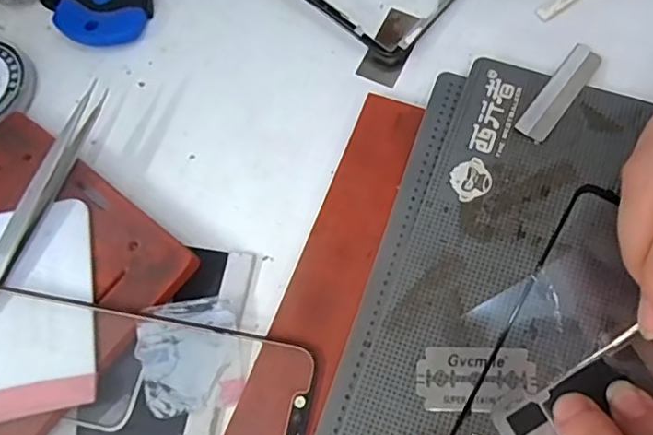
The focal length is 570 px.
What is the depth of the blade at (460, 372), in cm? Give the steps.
Endpoints: (414, 380), (536, 380)
Actual span ≈ 4.4 cm
Apparent span = 536 - 414 = 122 px
Depth = focal length · actual span / apparent span = 570 · 4.4 / 122 = 20.6 cm
